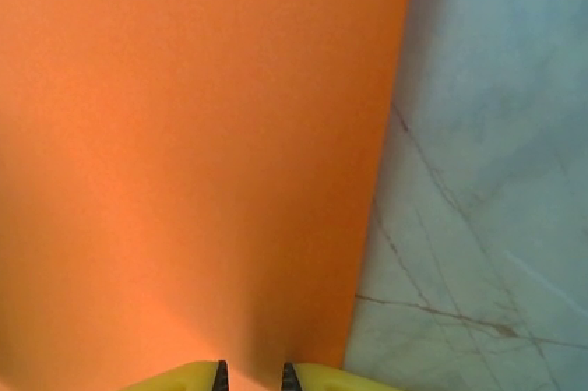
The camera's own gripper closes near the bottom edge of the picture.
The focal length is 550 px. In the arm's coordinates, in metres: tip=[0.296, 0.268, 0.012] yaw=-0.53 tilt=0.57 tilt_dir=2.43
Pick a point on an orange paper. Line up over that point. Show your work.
Orange paper: at (166, 20)
Where the gripper would land: (266, 379)
Gap right in the image ≈ -0.016 m
Gap up in the image ≈ 0.059 m
Image right, in the arm's axes = (cos(yaw), sin(yaw)) = (cos(-0.53), sin(-0.53)) = (0.863, -0.506)
Image up, in the arm's axes = (-sin(yaw), cos(yaw)) = (0.506, 0.863)
Move = gap right × image right + gap up × image up = -0.016 × (0.863, -0.506) + 0.059 × (0.506, 0.863) = (0.016, 0.059) m
New position = tip + move = (0.296, 0.268) + (0.016, 0.059) = (0.312, 0.327) m
Distance to move = √(0.016² + 0.059²) = 0.061 m
Lined up before moving (within 0.02 m)? 0.061 ≥ 0.02, so no
